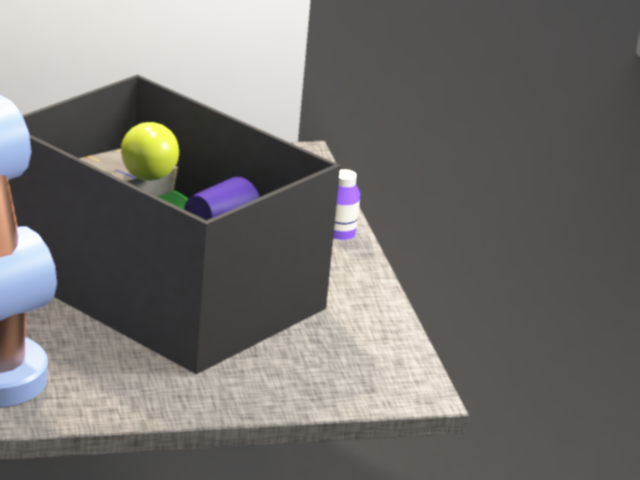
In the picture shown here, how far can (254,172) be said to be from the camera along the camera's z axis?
293.7 cm

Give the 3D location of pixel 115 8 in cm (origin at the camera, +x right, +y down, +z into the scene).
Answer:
(-33.1, -37.5, 345.4)

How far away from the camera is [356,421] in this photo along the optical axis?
8.828 feet

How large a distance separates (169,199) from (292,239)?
260 millimetres

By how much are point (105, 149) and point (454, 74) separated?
2429 millimetres

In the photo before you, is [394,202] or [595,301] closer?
[595,301]

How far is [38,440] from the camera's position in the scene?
259.6 centimetres

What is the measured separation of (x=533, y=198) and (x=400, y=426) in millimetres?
2125

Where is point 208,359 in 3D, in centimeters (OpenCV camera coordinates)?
(-14.4, 15.5, 276.2)

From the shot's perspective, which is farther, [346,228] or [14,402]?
[346,228]

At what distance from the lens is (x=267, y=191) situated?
2931 mm

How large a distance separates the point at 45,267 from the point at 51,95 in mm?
928

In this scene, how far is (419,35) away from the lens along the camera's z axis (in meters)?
5.57

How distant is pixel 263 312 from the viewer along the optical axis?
2820 mm

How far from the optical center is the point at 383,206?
4.68m

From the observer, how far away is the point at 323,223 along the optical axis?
9.357ft

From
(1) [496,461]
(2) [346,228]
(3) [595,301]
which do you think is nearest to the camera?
(2) [346,228]

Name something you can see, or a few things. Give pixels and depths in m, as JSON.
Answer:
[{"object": "bottle", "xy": [346, 206], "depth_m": 3.093}]
